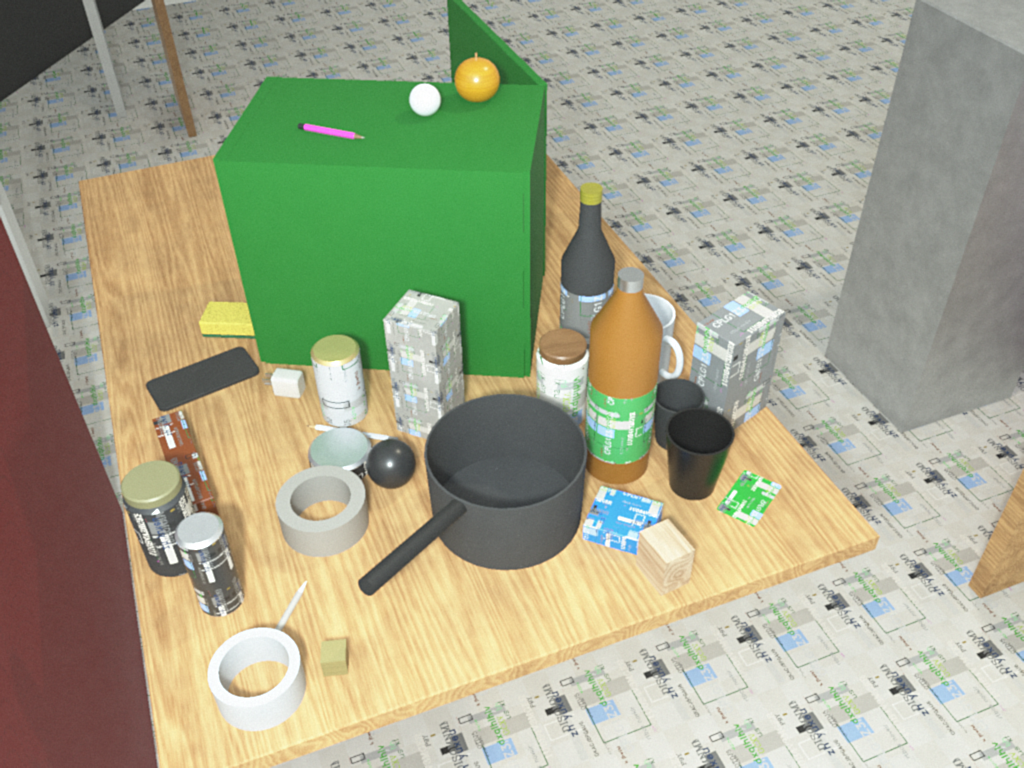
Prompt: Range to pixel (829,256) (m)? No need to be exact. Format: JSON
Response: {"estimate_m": 3.3}

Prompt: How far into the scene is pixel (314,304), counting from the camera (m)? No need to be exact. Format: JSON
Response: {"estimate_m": 1.4}

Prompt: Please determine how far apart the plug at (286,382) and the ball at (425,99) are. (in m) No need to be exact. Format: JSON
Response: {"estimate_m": 0.4}

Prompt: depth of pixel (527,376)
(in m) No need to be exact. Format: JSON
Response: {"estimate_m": 1.5}

